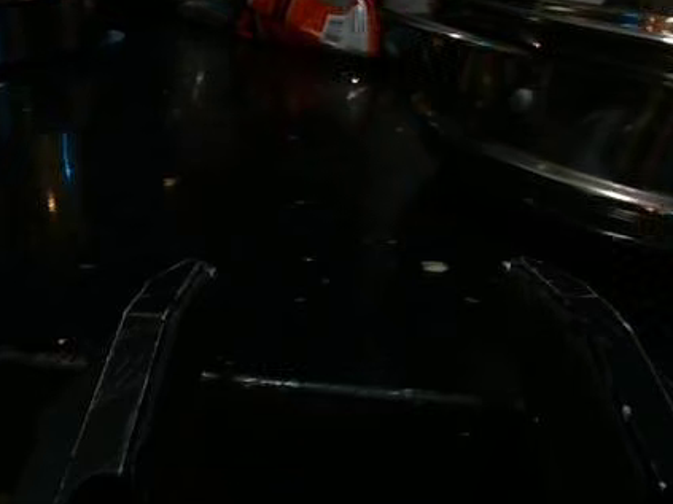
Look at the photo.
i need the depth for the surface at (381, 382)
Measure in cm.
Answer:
14.9 centimetres
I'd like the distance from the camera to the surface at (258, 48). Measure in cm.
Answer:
42.7 centimetres
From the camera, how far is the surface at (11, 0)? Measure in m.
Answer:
0.337 metres
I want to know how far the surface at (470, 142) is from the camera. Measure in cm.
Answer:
20.1 centimetres
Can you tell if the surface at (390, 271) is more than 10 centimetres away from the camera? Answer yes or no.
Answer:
yes
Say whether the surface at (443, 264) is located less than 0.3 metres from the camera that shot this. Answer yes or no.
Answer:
yes
